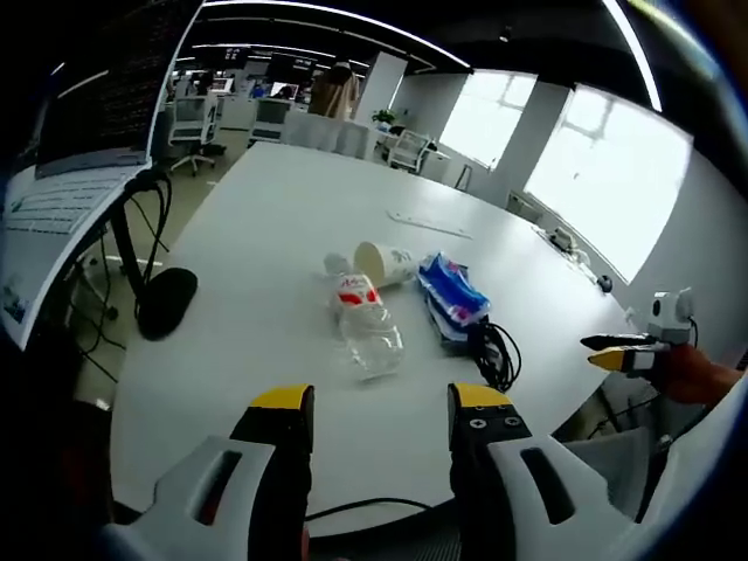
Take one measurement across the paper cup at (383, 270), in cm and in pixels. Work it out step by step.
Actual size ≈ 5.9 cm
Edges: (380, 287), (389, 247)
Size in the image = √((389 − 380)² + (287 − 247)²) = 41 px
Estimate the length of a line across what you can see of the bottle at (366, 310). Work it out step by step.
Actual size ≈ 5.4 cm
Edges: (339, 324), (382, 303)
Size in the image = √((382 − 339)² + (324 − 303)²) = 48 px
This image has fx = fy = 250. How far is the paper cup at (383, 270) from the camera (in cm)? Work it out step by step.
Depth = focal length × actual size ÷ size in the image = 250 × 5.9 ÷ 41 = 36.0 cm
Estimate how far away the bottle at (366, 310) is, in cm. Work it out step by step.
Depth = focal length × actual size ÷ size in the image = 250 × 5.4 ÷ 48 = 28.1 cm
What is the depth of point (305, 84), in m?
2.475
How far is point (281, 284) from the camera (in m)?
0.314
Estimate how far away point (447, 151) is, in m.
3.968
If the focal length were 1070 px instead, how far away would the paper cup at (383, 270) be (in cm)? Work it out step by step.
Depth = focal length × actual size ÷ size in the image = 1070 × 5.9 ÷ 41 = 154.0 cm
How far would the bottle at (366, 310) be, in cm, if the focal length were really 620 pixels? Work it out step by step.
Depth = focal length × actual size ÷ size in the image = 620 × 5.4 ÷ 48 = 69.8 cm
